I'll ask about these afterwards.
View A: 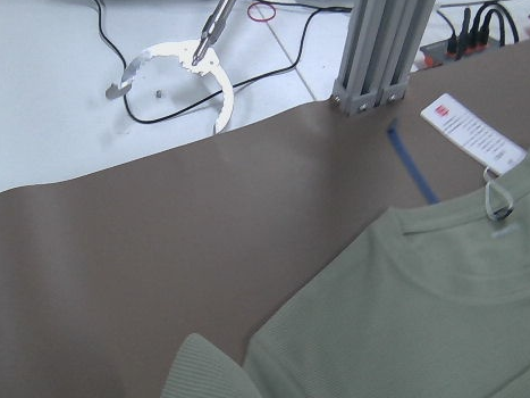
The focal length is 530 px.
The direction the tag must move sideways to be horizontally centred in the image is left.
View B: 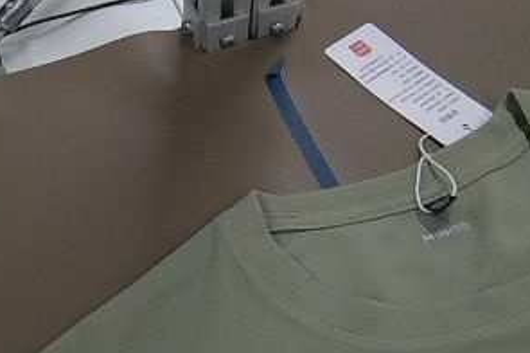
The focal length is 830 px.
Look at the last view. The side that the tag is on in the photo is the right.
